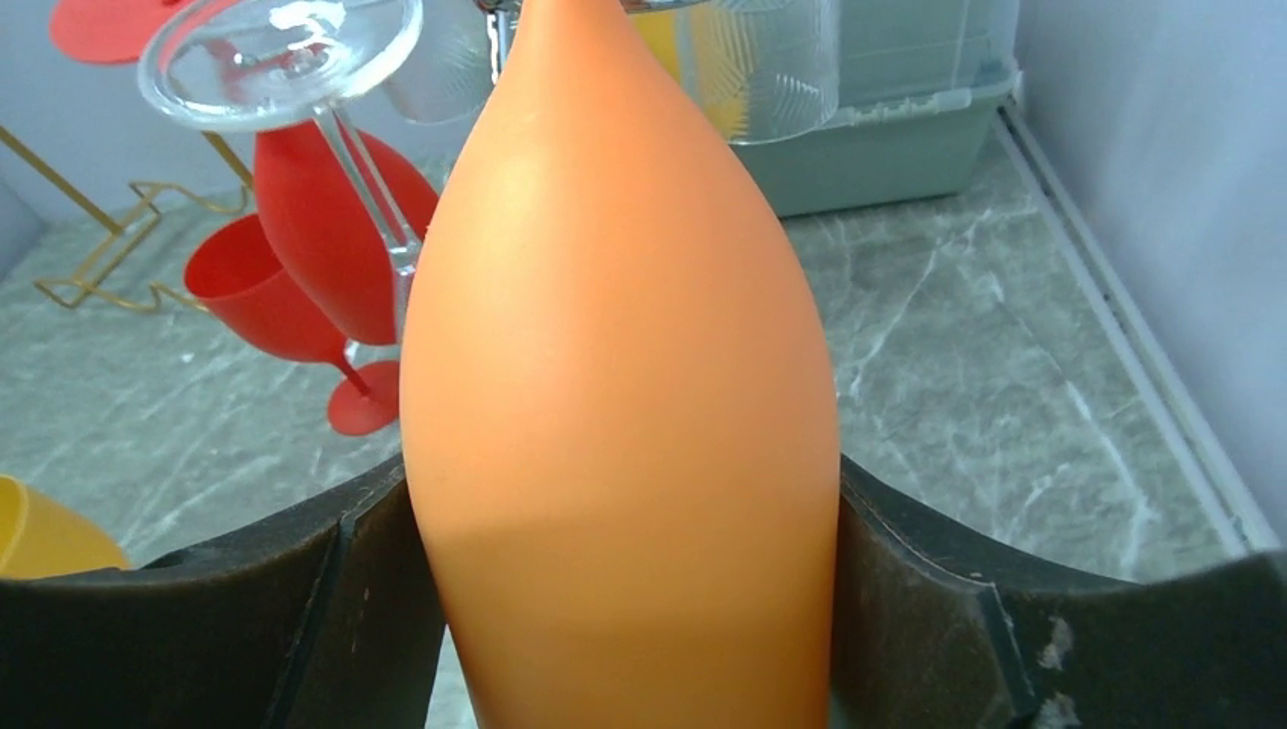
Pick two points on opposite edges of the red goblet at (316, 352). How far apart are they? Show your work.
True size ≈ 18.1 cm
Edge pixels: (209, 239), (384, 424)
Size in pixels = √((384 − 209)² + (424 − 239)²) = 255 px
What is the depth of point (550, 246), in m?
0.081
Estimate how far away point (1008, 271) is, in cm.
51.3
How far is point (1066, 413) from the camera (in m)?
0.432
